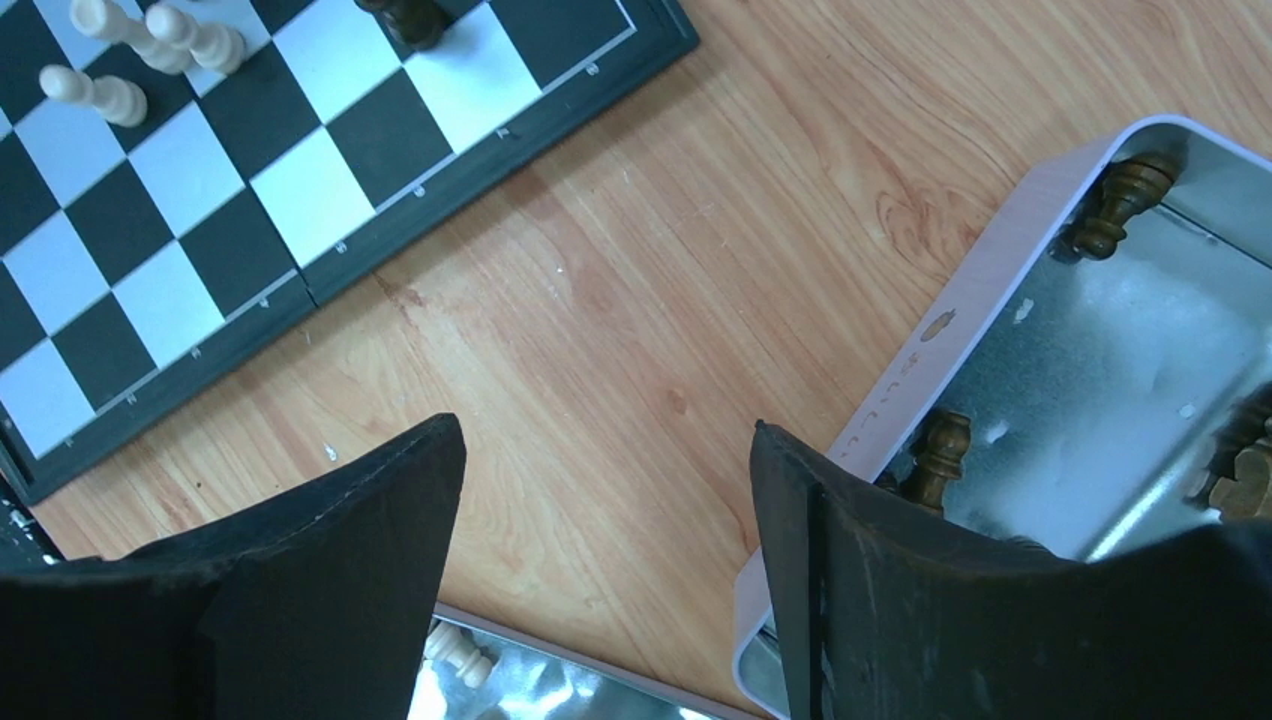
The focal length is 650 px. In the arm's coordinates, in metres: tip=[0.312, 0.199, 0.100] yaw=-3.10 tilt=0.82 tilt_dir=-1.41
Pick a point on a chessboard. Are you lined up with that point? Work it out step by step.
Chessboard: pixel (197, 221)
Where the gripper would land if it went straight down: (647, 392)
Error right in the image ≈ -0.162 m
Error up in the image ≈ 0.065 m
Image right, in the arm's axes = (cos(yaw), sin(yaw)) = (cos(-3.10), sin(-3.10)) = (-0.999, -0.042)
Image up, in the arm's axes = (-sin(yaw), cos(yaw)) = (0.042, -0.999)
Move = error right × image right + error up × image up = -0.162 × (-0.999, -0.042) + 0.065 × (0.042, -0.999) = (0.165, -0.058) m
New position = tip + move = (0.312, 0.199) + (0.165, -0.058) = (0.477, 0.141) m
Distance to move = √(0.165² + (-0.058)²) = 0.175 m
Lined up (within 0.02 m)? 0.175 ≥ 0.02, so no
